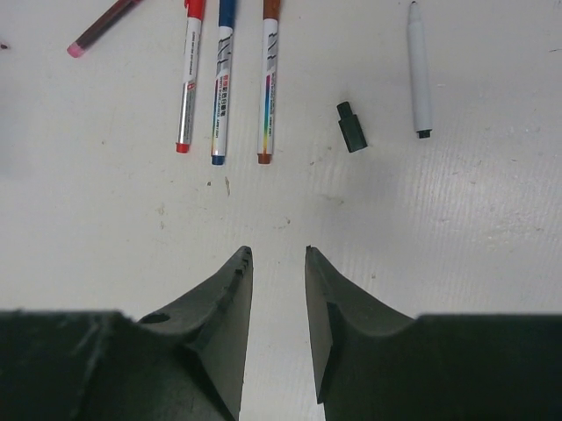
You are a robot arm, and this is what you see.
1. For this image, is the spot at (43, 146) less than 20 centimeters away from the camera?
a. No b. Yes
a
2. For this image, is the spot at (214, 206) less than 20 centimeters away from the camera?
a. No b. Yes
a
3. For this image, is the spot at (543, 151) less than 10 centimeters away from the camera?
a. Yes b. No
b
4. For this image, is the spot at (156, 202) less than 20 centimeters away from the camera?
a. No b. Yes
a
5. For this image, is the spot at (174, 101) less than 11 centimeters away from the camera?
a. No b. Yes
a
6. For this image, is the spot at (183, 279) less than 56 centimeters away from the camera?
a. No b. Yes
b
